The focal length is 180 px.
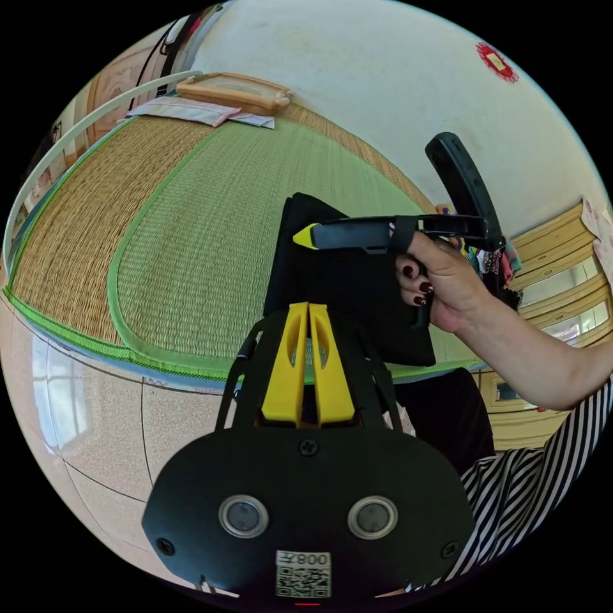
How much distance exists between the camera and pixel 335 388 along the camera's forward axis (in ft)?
0.23

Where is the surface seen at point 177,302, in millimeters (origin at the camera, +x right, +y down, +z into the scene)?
(-128, -10, 146)

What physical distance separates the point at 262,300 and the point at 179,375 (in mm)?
116

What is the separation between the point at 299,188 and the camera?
278 millimetres

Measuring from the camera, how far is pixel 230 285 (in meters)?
0.18

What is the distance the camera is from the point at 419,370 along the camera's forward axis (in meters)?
0.31

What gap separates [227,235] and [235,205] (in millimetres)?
54

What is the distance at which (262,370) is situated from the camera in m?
0.08

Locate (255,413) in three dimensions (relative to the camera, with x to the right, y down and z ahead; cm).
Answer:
(-2.1, 3.8, 6.1)

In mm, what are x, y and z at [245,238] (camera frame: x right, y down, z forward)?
(-79, -92, 201)

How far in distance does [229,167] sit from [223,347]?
273mm

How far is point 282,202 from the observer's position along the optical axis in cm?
24.9

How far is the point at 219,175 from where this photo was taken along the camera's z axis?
0.659 feet

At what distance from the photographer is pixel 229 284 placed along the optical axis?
179mm

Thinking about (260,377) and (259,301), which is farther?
(259,301)

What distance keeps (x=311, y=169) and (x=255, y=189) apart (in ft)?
0.56

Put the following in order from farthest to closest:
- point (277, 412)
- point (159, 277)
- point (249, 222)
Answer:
point (249, 222) > point (159, 277) > point (277, 412)

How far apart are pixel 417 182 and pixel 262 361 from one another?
1.20m

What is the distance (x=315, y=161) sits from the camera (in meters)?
0.33

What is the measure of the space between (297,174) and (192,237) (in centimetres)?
24.3

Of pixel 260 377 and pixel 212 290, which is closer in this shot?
pixel 260 377

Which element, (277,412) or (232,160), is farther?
(232,160)

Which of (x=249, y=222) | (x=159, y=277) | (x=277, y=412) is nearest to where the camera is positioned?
(x=277, y=412)
